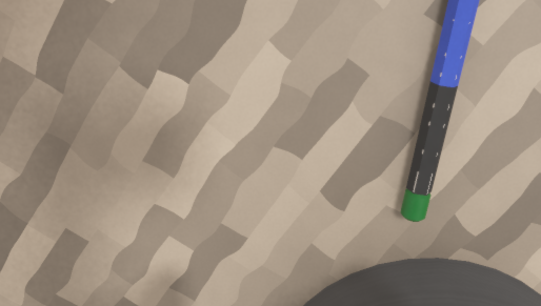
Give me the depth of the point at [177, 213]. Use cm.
~16.4cm
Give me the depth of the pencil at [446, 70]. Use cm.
~12.9cm
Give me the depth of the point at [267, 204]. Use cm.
~15.8cm
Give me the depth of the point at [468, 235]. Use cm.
~15.2cm
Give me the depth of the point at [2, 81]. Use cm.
~15.7cm
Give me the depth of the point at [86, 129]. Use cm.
~15.8cm
